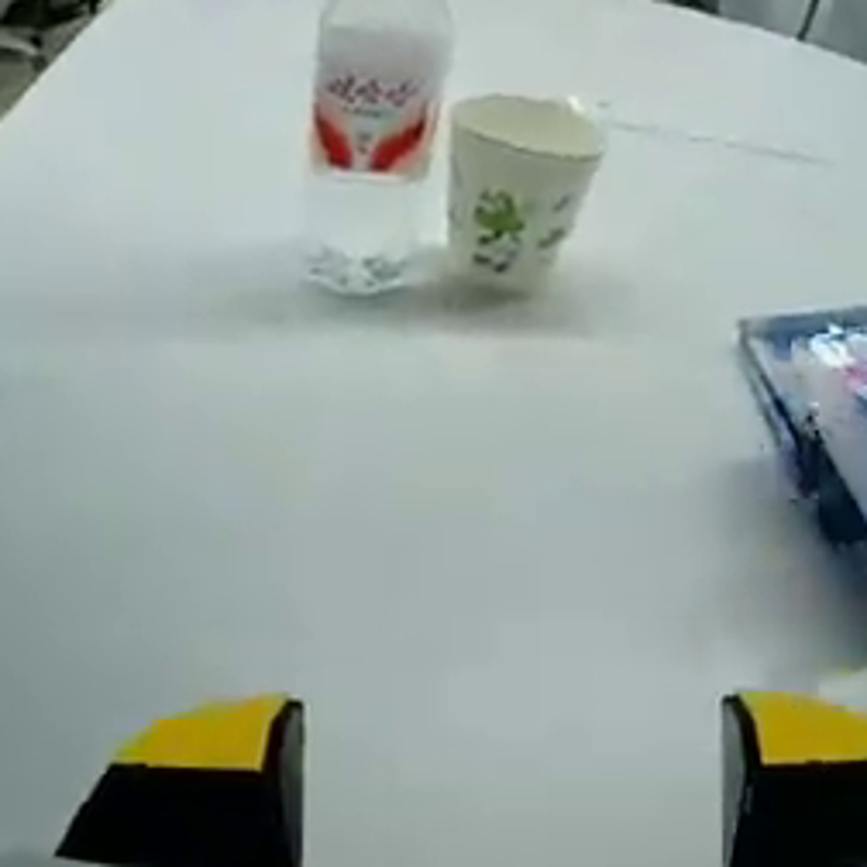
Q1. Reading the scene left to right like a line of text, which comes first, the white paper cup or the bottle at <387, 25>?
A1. the bottle

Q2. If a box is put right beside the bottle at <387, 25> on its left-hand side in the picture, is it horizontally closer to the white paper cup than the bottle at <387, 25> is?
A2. no

